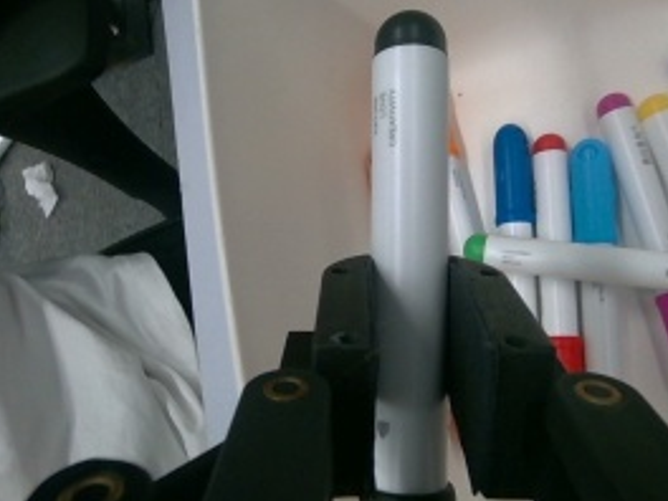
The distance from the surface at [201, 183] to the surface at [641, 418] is 29.9 centimetres.
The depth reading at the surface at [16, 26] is 36.0 centimetres.
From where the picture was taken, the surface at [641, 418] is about 6.0 centimetres away.
